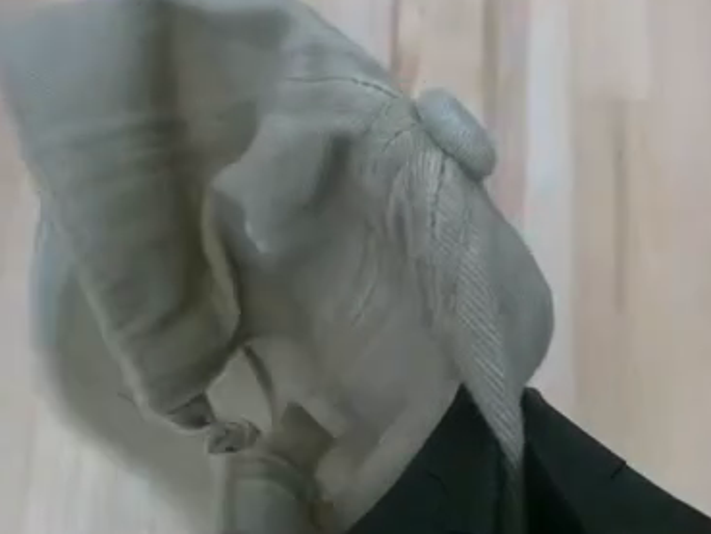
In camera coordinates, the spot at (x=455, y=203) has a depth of 0.112 m.
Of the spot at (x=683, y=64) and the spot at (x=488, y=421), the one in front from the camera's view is the spot at (x=488, y=421).
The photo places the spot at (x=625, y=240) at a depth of 0.300 m.
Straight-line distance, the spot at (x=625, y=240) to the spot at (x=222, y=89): 0.219 m.
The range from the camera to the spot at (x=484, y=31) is 0.321 m.
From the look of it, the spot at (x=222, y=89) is 0.164 m from the camera.
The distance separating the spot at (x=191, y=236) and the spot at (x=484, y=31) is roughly 0.221 m.
